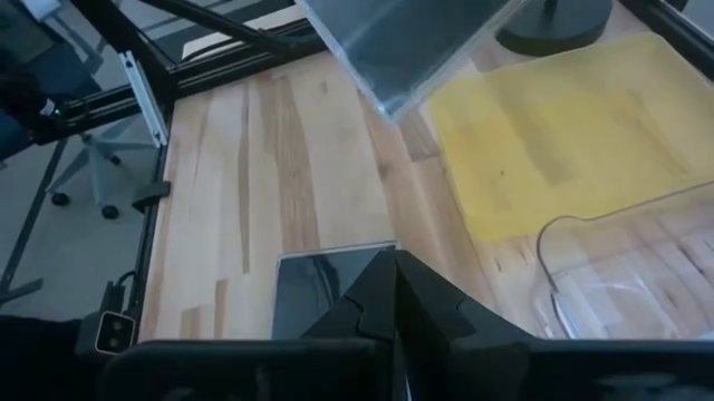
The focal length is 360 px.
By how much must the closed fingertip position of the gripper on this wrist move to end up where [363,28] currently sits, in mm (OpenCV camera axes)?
(-9, -99, 55)

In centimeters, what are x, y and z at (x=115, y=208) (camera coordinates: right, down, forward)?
(-115.6, 2.5, 170.5)

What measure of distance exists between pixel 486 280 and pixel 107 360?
402 mm

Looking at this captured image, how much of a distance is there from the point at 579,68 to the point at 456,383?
54.3cm

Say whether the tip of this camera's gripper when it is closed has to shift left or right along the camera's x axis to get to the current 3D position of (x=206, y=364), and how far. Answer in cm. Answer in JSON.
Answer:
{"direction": "left", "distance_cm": 2.5}

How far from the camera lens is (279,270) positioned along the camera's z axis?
361mm

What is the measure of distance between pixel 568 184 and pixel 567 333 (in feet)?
0.531

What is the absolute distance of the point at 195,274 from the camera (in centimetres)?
44.4

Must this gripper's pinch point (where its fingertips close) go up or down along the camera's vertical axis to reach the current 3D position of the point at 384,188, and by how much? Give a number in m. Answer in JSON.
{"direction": "up", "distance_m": 0.037}

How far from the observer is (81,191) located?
6.149 ft

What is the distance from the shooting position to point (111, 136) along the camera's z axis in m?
1.862

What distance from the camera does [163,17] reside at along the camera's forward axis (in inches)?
24.74

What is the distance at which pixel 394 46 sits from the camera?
160 mm

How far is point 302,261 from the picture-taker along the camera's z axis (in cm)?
36.1

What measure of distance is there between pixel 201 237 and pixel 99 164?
1.746 metres

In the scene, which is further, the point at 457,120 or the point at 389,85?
the point at 457,120

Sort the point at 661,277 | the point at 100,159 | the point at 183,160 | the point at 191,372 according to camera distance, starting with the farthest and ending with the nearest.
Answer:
the point at 100,159, the point at 183,160, the point at 661,277, the point at 191,372

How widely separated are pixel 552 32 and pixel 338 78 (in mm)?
312

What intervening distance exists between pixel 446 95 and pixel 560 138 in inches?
6.27

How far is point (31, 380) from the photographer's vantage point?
0.372 meters

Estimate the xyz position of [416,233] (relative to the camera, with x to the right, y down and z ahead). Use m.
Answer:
(0.065, 0.033, 0.405)

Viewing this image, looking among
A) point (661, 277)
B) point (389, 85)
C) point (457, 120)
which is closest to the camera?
point (389, 85)

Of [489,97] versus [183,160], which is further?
[183,160]

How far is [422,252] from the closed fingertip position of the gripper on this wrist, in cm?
29.1

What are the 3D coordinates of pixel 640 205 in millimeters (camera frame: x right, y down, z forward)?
(286, 2, 363)

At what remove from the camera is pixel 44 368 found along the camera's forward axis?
1.234 ft

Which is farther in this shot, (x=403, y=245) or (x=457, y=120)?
(x=457, y=120)
